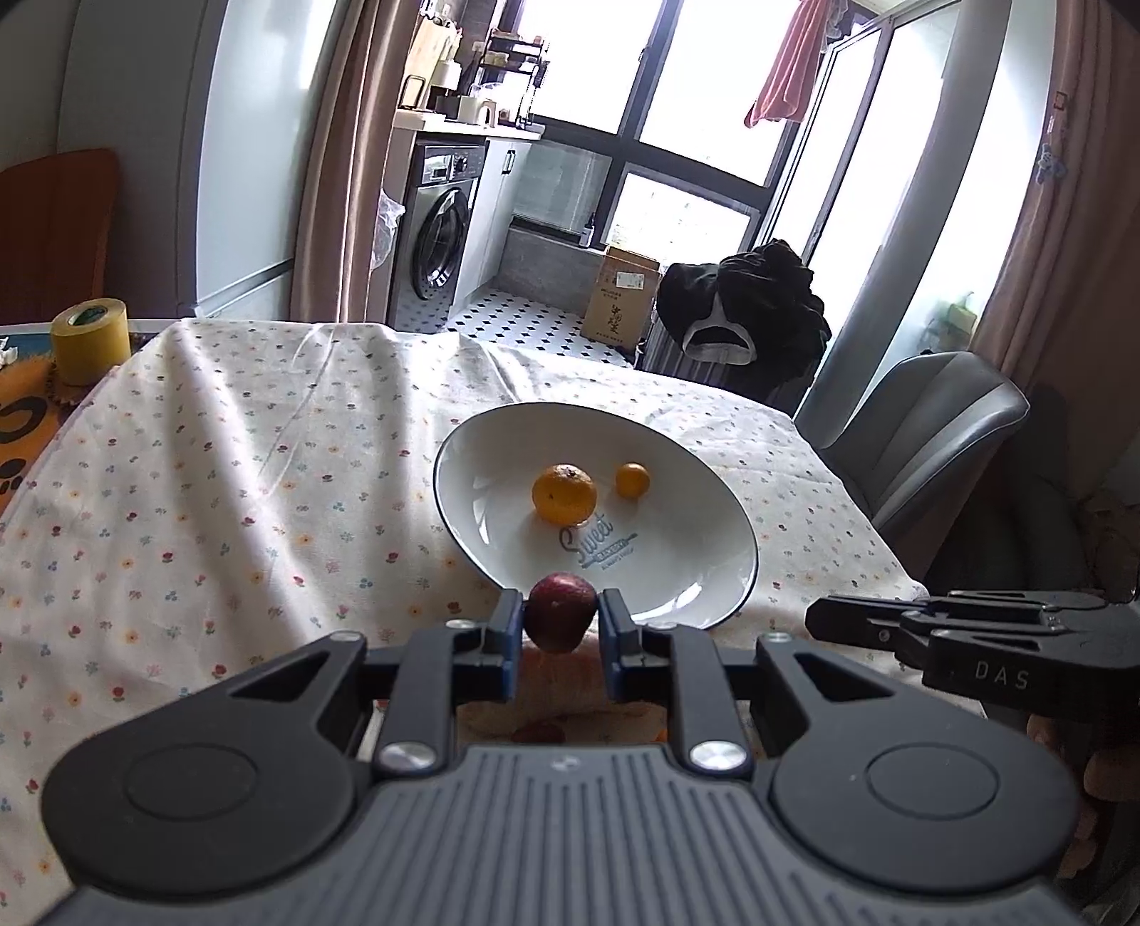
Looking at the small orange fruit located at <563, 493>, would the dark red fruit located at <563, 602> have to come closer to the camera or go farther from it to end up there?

farther

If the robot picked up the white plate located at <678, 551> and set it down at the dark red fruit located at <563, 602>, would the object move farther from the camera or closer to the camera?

closer

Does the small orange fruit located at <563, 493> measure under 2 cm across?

no

